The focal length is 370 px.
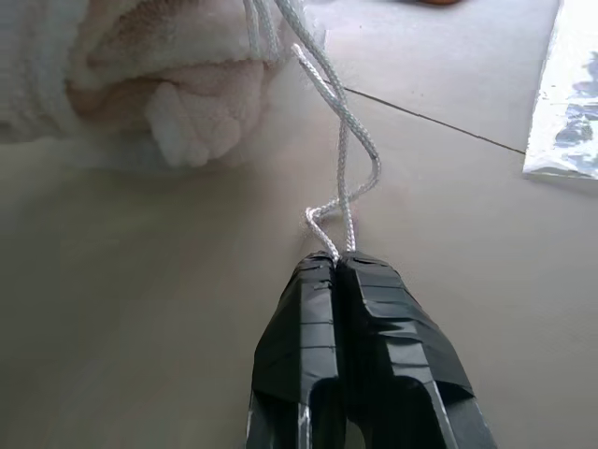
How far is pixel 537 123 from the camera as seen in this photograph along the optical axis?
170 mm

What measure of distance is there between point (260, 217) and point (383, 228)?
0.151 ft

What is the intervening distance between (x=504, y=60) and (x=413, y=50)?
0.055 metres

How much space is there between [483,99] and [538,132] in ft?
0.109

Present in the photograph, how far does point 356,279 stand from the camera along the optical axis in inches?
2.89

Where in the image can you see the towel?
(141, 84)

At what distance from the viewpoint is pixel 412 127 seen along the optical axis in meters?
0.177

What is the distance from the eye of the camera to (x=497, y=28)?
0.235m

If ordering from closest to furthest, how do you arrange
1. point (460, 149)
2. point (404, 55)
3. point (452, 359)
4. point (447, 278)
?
point (452, 359)
point (447, 278)
point (460, 149)
point (404, 55)

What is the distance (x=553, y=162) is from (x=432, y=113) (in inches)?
2.31

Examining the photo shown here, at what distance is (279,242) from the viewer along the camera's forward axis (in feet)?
0.434

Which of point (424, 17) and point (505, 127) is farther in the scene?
point (424, 17)

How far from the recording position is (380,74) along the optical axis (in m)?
0.222

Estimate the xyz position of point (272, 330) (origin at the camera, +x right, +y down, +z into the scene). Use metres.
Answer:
(-0.003, 0.018, 0.068)

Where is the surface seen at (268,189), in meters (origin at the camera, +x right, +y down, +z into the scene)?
(-0.008, -0.017, 0.152)

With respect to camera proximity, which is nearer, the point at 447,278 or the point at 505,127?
the point at 447,278

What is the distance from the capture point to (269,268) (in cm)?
12.5

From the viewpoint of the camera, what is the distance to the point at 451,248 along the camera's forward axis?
12.5cm
